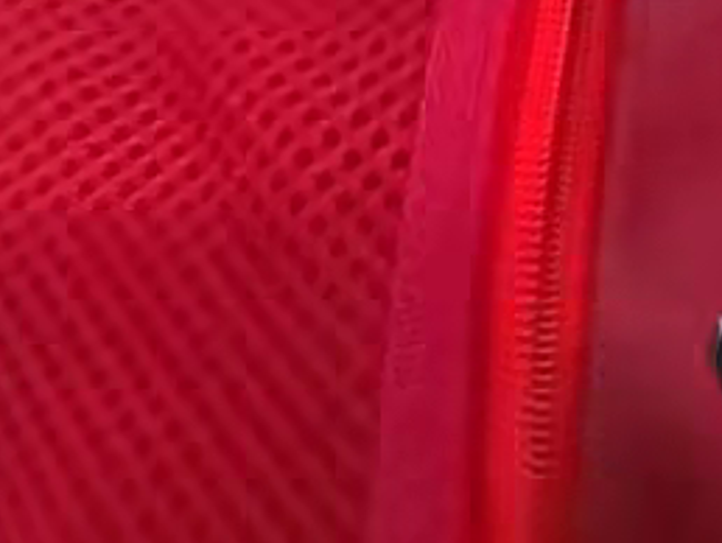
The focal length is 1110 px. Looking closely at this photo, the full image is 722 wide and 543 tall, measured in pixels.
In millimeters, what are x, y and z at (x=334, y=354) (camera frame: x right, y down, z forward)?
(-3, 9, 116)

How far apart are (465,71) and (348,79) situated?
14 mm

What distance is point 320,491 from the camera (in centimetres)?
11.0

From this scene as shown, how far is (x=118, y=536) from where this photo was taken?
11.2 cm

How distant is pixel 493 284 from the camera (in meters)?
0.117

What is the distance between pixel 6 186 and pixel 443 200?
2.08 inches

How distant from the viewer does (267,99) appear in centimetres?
13.1

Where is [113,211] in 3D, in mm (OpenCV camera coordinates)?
(-29, -7, 127)

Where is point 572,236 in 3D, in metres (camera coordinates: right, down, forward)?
(0.022, -0.004, 0.121)

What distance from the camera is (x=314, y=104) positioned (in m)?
0.129

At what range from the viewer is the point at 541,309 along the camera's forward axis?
117 mm

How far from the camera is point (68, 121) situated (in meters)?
0.133

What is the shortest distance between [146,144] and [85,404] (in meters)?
0.032

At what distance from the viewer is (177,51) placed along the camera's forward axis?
0.137 metres

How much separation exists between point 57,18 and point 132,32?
11mm

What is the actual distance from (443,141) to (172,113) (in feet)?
0.110

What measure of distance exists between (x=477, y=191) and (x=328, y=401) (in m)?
0.028

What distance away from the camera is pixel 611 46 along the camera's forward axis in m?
0.133
